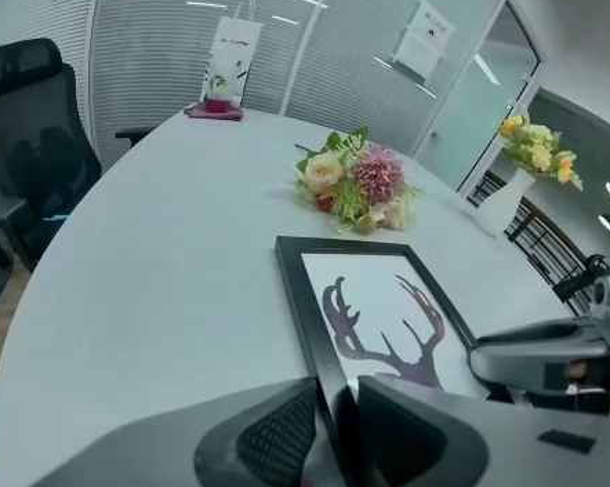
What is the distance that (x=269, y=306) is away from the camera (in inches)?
5.28

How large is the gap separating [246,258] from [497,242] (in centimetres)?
63.9

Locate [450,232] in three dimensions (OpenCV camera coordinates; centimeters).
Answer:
(27.3, -2.8, 33.8)

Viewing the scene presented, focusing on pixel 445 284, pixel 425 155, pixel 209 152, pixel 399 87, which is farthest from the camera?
pixel 425 155

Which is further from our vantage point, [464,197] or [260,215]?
[464,197]

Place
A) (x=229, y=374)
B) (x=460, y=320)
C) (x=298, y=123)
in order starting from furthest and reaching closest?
(x=298, y=123) → (x=460, y=320) → (x=229, y=374)

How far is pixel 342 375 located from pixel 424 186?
1.992 feet

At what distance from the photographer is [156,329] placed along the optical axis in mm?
103

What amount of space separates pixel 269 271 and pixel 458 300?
20.5 cm

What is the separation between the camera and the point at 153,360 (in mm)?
90

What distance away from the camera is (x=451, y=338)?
0.129 m

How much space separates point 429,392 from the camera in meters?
0.064

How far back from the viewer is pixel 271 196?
247mm

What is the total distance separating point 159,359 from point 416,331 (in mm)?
166

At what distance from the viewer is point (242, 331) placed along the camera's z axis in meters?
0.116

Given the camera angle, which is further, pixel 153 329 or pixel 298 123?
pixel 298 123

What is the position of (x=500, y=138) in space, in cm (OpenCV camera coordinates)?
(51.7, -31.4, 40.2)

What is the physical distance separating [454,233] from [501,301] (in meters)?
0.165

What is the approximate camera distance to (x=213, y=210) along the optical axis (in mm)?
200

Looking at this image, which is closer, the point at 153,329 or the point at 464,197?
the point at 153,329

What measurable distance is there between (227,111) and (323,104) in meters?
0.838

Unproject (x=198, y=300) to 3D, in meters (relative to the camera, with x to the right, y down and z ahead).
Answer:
(-0.069, 0.034, 0.125)

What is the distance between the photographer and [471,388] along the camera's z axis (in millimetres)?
105
